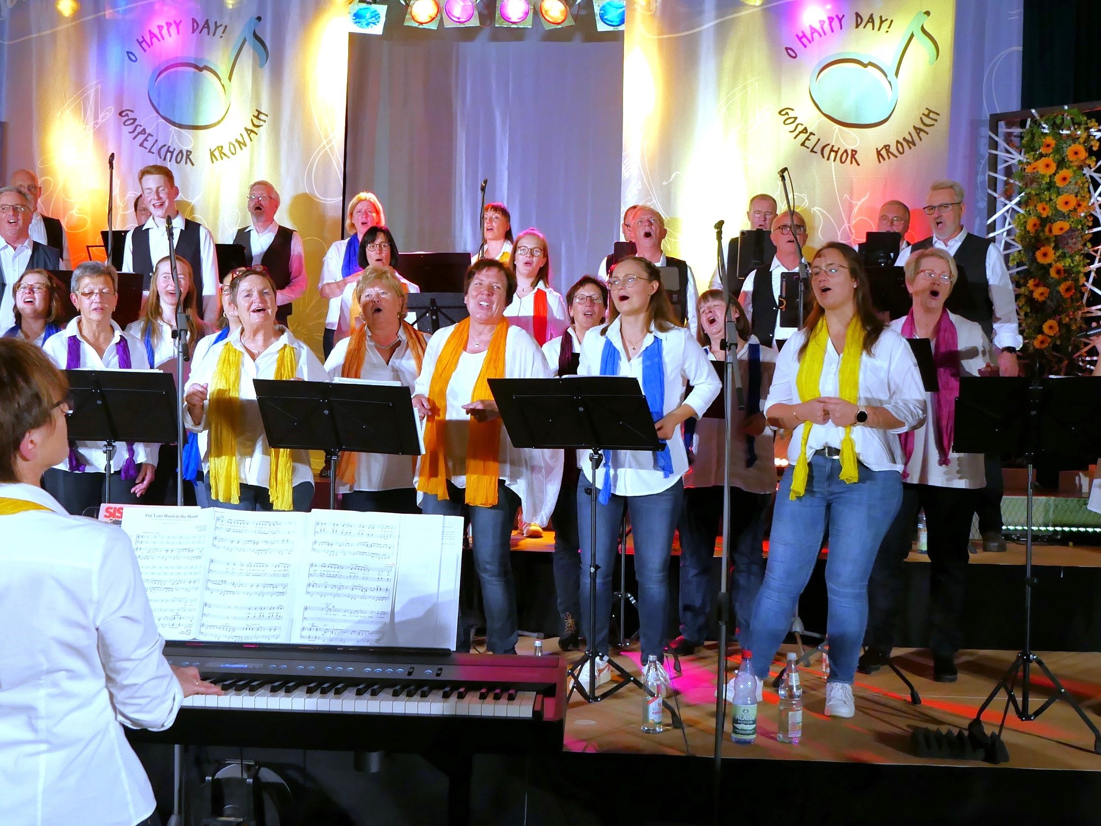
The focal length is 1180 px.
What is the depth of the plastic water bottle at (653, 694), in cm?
393.4
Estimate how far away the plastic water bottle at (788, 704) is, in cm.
375.2
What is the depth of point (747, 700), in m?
3.750
